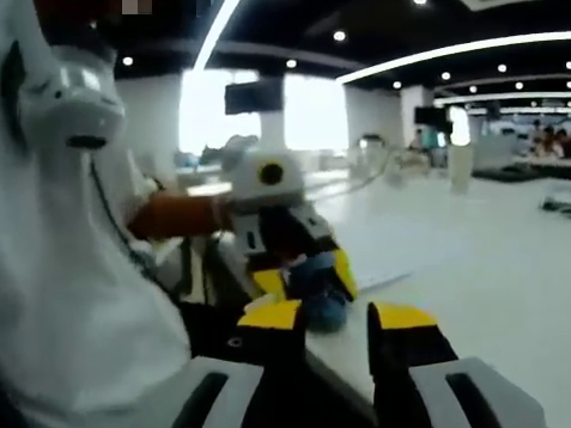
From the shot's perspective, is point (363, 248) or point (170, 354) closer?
point (170, 354)

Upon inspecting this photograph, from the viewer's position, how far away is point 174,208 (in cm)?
39.9

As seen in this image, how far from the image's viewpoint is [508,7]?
56.61 inches

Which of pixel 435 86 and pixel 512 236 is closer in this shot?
pixel 512 236

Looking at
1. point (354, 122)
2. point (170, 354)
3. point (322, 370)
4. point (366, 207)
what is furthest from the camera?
point (354, 122)

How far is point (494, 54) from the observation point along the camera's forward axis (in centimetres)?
289.9

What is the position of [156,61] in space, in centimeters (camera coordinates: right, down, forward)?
(-254.7, -266.0, 365.2)

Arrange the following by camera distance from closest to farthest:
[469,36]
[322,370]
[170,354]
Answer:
[322,370] → [170,354] → [469,36]

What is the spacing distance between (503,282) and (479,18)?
4.134 m

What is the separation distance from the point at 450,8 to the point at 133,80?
5.253 meters

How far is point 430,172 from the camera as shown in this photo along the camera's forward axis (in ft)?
3.332

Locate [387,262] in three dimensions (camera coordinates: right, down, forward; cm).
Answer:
(11.3, 5.7, 27.0)

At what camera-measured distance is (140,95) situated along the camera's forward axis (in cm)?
370.0

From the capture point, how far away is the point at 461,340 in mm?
129

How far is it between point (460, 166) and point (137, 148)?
4643 millimetres

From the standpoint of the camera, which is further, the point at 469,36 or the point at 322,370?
the point at 469,36

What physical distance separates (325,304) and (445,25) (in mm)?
4377

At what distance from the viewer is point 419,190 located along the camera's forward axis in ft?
2.165

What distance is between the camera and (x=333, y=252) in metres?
0.217

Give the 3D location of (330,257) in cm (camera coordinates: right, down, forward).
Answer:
(3.8, 3.7, 21.1)

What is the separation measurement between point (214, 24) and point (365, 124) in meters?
4.151

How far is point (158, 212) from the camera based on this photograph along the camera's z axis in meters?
0.403

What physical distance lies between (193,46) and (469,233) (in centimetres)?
455.7
